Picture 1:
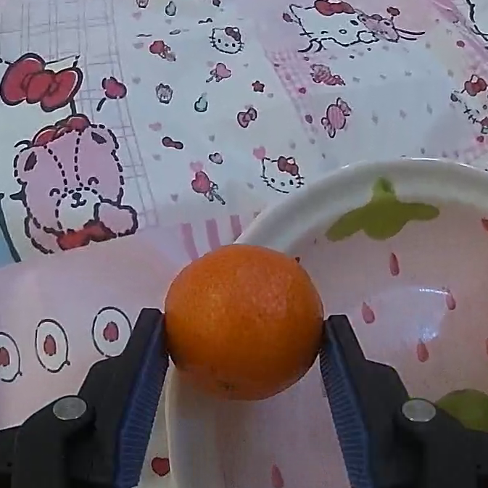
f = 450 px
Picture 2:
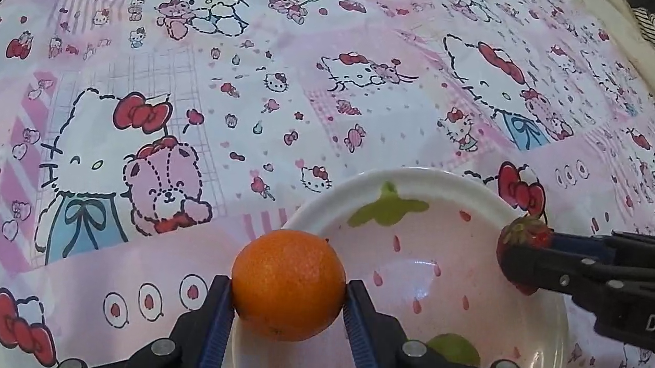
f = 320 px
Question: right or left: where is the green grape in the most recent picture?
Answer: Right

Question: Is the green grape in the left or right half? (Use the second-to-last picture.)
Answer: Right

